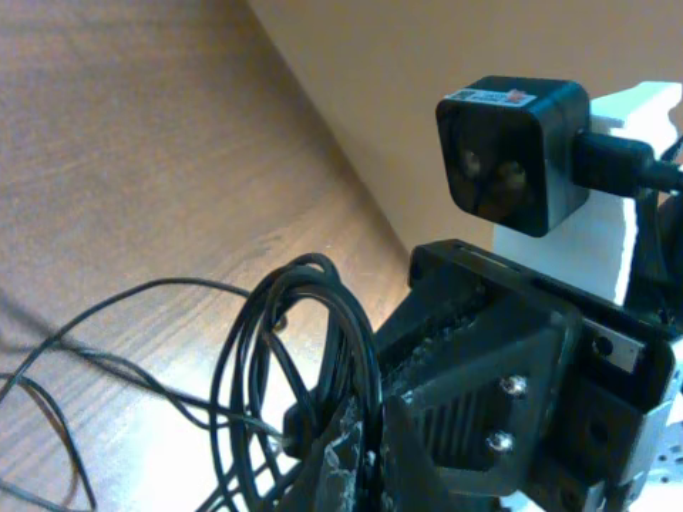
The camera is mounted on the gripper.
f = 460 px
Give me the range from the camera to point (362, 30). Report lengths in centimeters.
85 centimeters
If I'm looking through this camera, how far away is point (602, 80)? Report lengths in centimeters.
75 centimeters
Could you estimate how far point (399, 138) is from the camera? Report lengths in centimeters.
91 centimeters
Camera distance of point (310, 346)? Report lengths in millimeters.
597 millimeters
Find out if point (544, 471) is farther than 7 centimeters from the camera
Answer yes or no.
yes
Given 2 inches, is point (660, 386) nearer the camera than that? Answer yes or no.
no
